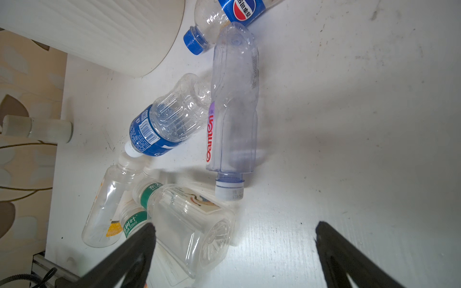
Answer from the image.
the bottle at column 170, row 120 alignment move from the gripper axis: left 7.9 centimetres, then up 1.8 centimetres
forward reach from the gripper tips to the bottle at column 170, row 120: 12.7 centimetres
